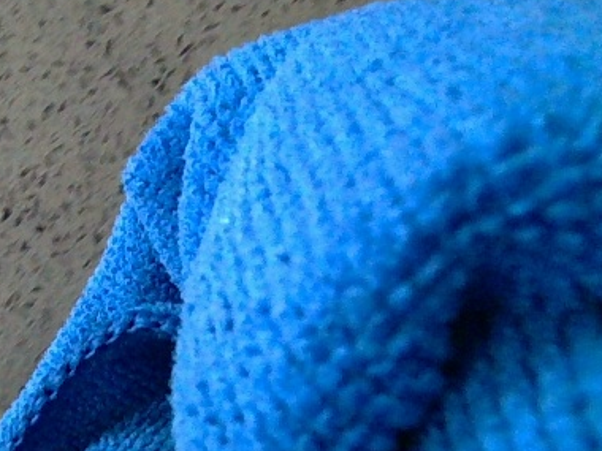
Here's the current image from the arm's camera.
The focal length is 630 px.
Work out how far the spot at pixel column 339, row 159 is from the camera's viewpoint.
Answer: 6.3 cm
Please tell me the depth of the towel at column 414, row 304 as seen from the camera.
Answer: 5.7 cm
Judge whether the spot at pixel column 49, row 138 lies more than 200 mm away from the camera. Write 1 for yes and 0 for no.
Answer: 0
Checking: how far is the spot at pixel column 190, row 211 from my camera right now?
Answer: 8.1 cm
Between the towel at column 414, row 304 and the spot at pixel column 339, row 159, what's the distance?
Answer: 1.6 cm
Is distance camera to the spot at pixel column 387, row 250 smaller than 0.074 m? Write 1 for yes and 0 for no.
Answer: 1
